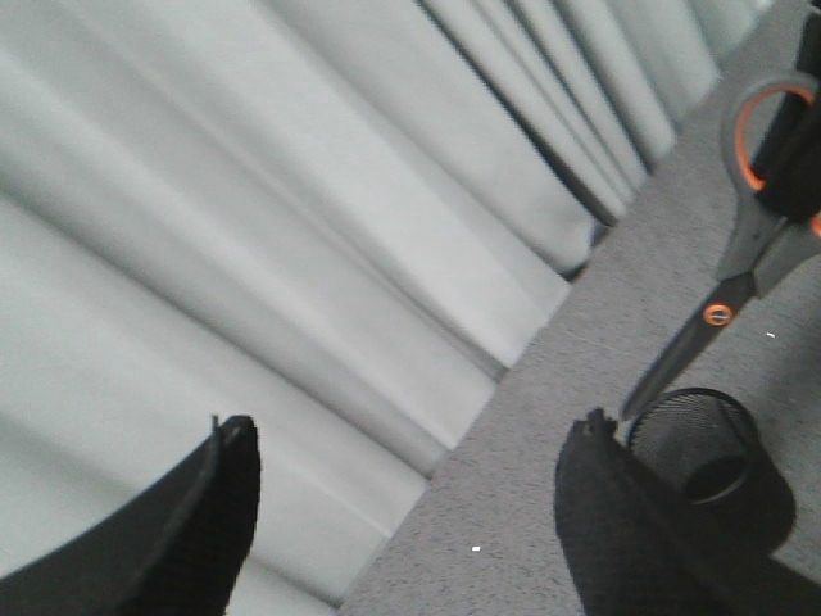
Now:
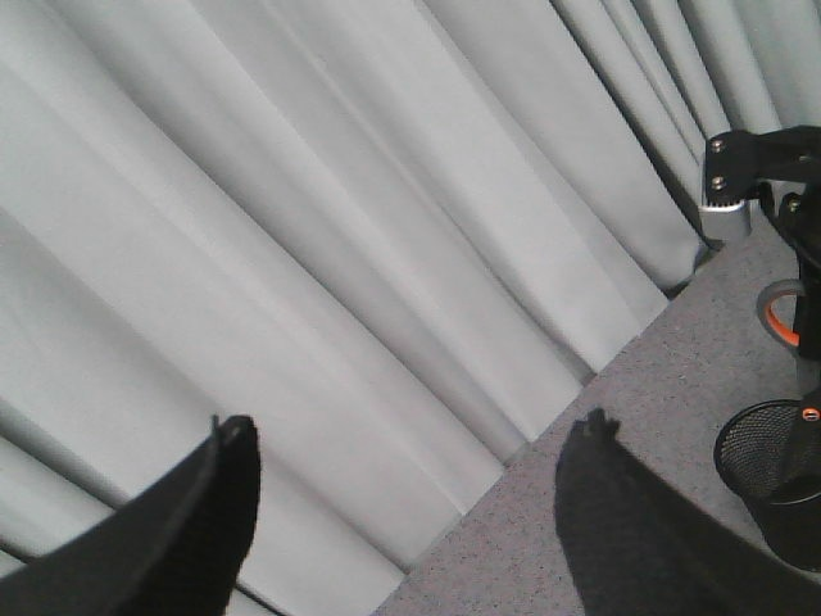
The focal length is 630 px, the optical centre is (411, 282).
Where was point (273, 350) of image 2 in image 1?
[150, 403]
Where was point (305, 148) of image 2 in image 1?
[152, 175]
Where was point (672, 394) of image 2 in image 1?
[583, 383]
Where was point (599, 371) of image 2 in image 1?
[511, 366]
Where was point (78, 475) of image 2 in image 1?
out of view
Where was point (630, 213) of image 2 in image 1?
[523, 201]
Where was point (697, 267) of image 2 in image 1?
[593, 248]
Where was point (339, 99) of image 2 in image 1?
[188, 114]
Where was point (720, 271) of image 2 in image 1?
[616, 250]
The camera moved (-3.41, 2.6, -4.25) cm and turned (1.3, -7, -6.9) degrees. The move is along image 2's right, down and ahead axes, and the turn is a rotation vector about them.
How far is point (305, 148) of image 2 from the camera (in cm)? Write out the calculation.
Same point in image 1: (152, 175)
Lens distortion: small
Without the rotation = (152, 175) rotated by (-1.3, 7, 6.9) degrees = (252, 169)
Shift in x = 252 - 305 = -53 px
Pixels from centre = 252 - 411 = -159 px
Depth = (focal length · move right - pixels from centre · move ahead) / shift = (630 · (-3.41) - (-159) · (-4.25)) / (-53) = (-2148.3 - 675.75) / (-53) = -2824.05 / (-53) = 53.3 cm
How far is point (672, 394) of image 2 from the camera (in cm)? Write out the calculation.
Same point in image 1: (583, 383)
Lens distortion: small
Without the rotation = (583, 383) rotated by (-1.3, 7, 6.9) degrees = (655, 428)
Shift in y = 428 - 394 = 34 px
Pixels from centre = 428 - 282 = 146 px
Depth = (focal length · move down - pixels from centre · move ahead) / shift = (630 · 2.6 - 146 · (-4.25)) / 34 = (1638 - (-620.5)) / 34 = 2258.5 / 34 = 66.4 cm
